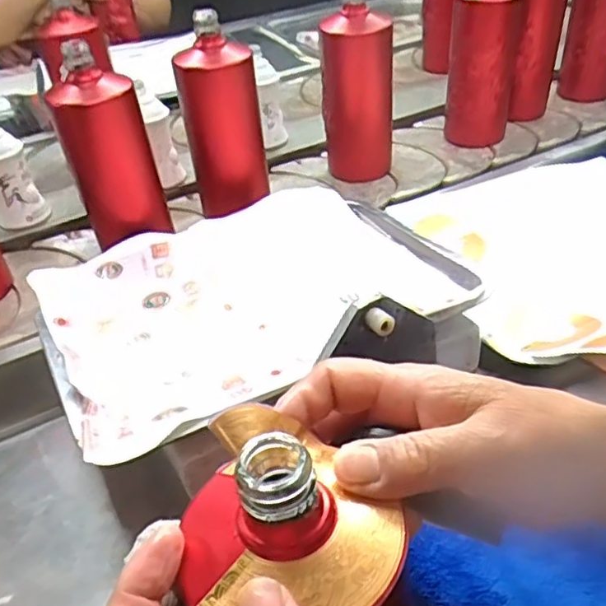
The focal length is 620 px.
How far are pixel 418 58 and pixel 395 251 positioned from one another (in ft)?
2.297

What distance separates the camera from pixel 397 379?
242 millimetres

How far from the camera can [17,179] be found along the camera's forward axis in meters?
0.739

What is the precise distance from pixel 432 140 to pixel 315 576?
78.4 cm

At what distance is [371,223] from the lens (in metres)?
0.647

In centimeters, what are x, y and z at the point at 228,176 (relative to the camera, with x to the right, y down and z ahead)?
(-8.5, -14.4, 73.0)

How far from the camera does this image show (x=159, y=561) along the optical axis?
199 mm

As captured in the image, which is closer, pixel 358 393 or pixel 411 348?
pixel 358 393

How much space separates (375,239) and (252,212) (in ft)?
0.486

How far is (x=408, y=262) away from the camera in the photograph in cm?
58.9

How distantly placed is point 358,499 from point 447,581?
0.458ft

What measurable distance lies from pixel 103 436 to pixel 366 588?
0.273 metres

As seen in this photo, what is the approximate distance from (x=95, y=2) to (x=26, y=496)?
115.3 cm

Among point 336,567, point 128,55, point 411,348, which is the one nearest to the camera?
point 336,567

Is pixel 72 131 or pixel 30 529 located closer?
pixel 30 529

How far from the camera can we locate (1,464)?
19.97 inches

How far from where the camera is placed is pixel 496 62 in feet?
2.550

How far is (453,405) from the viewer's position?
23.0 centimetres

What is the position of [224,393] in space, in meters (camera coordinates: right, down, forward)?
(-0.058, 0.067, 0.455)

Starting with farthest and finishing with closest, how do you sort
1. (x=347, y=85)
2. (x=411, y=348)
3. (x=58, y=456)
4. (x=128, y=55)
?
(x=128, y=55) > (x=347, y=85) > (x=58, y=456) > (x=411, y=348)

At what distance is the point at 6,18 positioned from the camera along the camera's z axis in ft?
4.755

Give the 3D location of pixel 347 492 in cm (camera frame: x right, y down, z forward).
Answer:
(1.6, 6.8, 21.4)

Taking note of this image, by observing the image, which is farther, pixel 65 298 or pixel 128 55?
pixel 128 55
